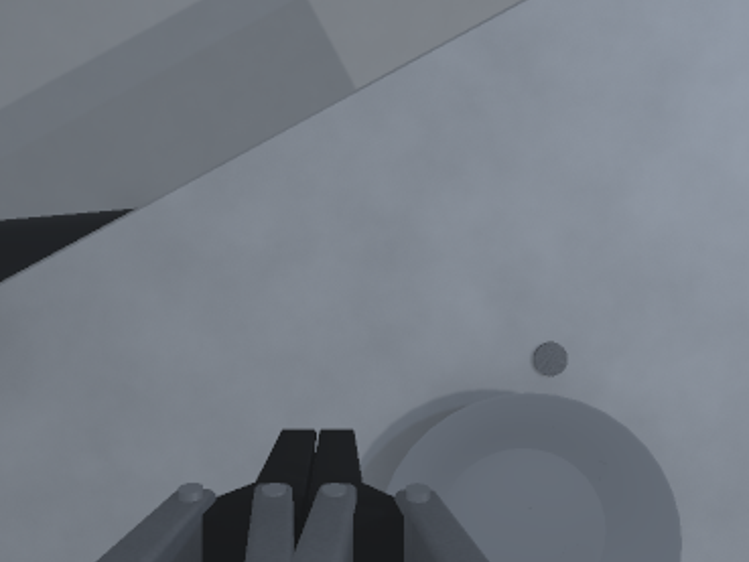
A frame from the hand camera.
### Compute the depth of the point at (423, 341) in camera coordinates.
45 cm

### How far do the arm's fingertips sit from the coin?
31 cm

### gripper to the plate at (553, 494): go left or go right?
right

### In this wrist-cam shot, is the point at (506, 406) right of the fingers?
yes

